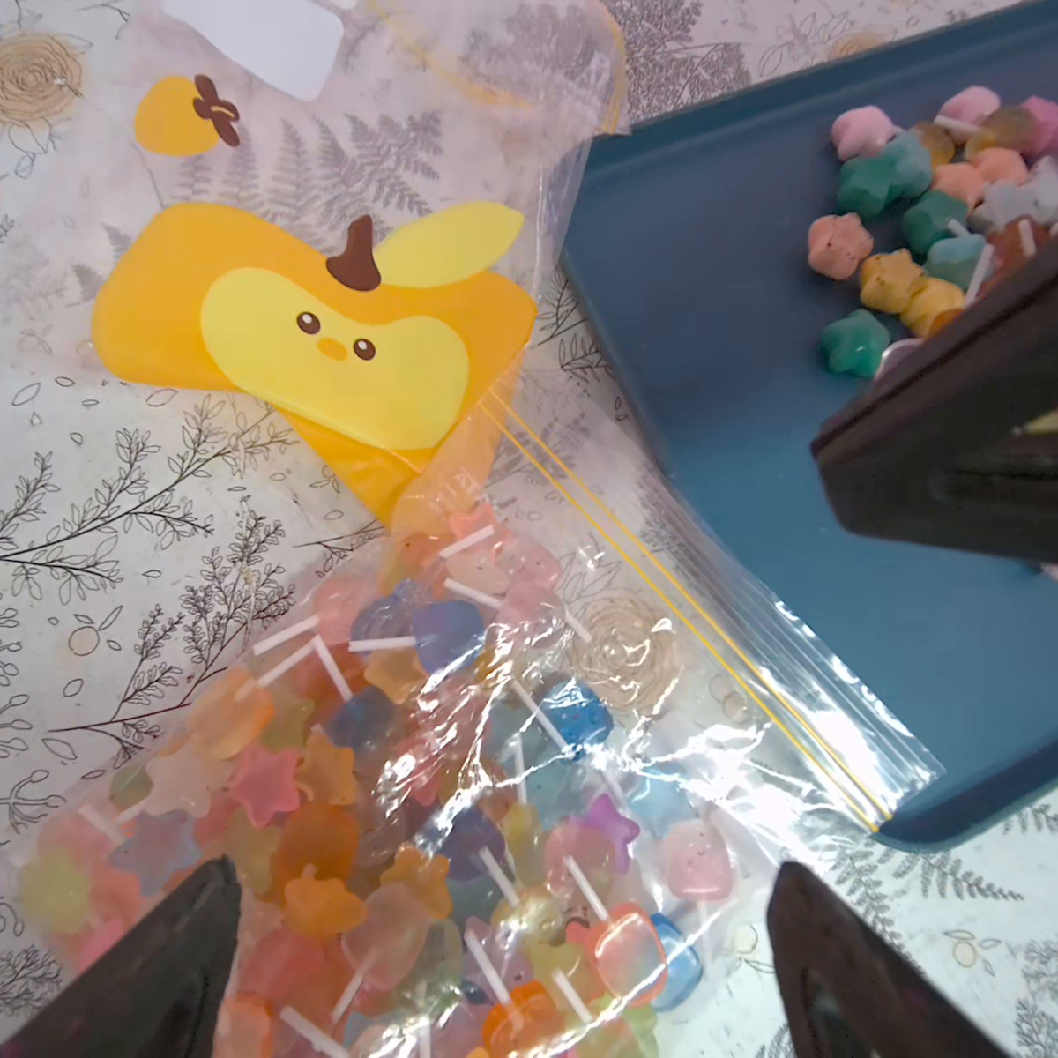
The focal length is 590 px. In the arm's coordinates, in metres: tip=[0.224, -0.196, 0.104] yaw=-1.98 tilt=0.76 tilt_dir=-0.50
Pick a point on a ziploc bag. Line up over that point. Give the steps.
Ziploc bag: pixel (280, 258)
Going straight down, the gripper lands at: (488, 816)
Error right in the picture ≈ -0.068 m
Error up in the picture ≈ 0.154 m
Picture right, in the arm's axes = (cos(yaw), sin(yaw)) = (cos(-1.98), sin(-1.98)) = (-0.398, -0.917)
Picture up, in the arm's axes = (-sin(yaw), cos(yaw)) = (0.917, -0.398)
Move = error right · picture right + error up · picture up = -0.068 · (-0.398, -0.917) + 0.154 · (0.917, -0.398) = (0.168, 0.001) m
New position = tip + move = (0.224, -0.196) + (0.168, 0.001) = (0.392, -0.195) m
Length of the move = √(0.168² + 0.001²) = 0.168 m
Lined up before the move (within 0.02 m)? 0.168 ≥ 0.02, so no
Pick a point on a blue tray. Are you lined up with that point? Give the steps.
Blue tray: pixel (1021, 670)
Going straight down, the gripper lands at: (488, 816)
Error right in the picture ≈ 0.185 m
Error up in the picture ≈ 0.041 m
Picture right, in the arm's axes = (cos(yaw), sin(yaw)) = (cos(-1.98), sin(-1.98)) = (-0.398, -0.917)
Picture up, in the arm's axes = (-sin(yaw), cos(yaw)) = (0.917, -0.398)
Move = error right · picture right + error up · picture up = 0.185 · (-0.398, -0.917) + 0.041 · (0.917, -0.398) = (-0.036, -0.186) m
New position = tip + move = (0.224, -0.196) + (-0.036, -0.186) = (0.188, -0.382) m
Length of the move = √((-0.036)² + (-0.186)²) = 0.189 m
Lined up (within 0.02 m)? 0.189 ≥ 0.02, so no
